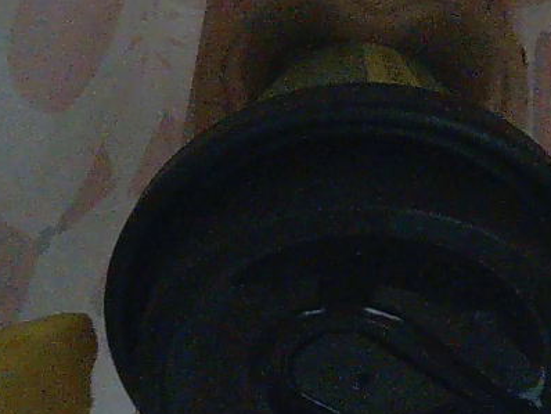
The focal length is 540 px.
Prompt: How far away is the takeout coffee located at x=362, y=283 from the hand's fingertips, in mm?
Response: 20 mm

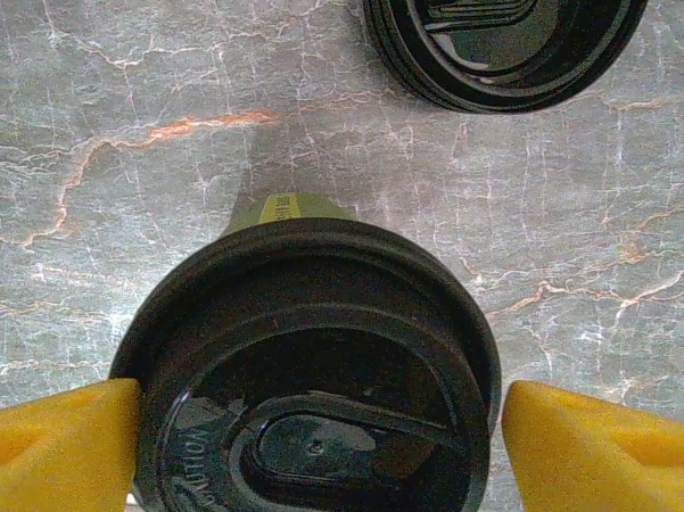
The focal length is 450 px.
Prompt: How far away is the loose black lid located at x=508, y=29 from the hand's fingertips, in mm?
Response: 143 mm

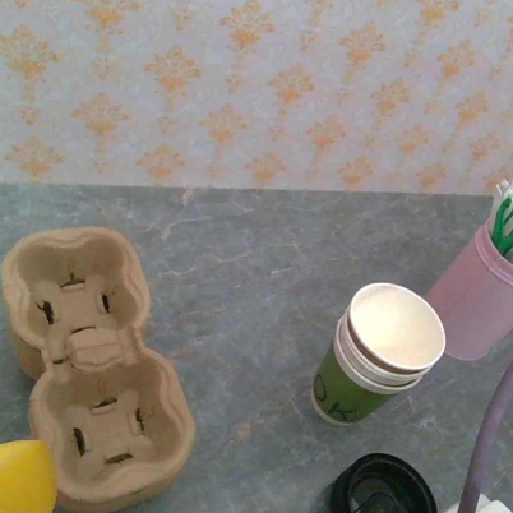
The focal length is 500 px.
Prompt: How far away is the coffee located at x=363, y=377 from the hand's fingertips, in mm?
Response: 338 mm

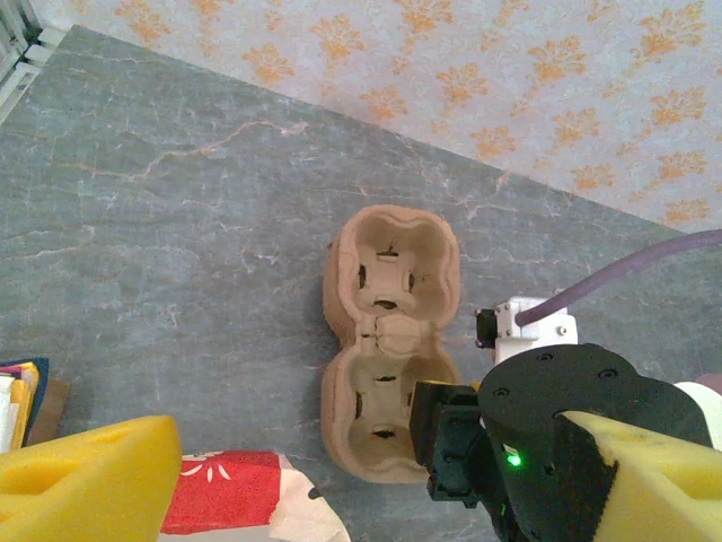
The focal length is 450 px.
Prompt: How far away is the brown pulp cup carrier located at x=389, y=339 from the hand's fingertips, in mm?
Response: 253 mm

